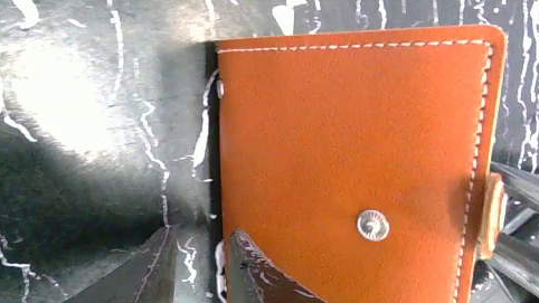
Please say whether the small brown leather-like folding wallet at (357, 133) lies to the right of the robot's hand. Yes.
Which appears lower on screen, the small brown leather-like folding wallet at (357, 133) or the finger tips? The finger tips are lower in the picture.
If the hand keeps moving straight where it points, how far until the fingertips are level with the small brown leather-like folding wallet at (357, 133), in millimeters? 6 mm in the pointing direction.
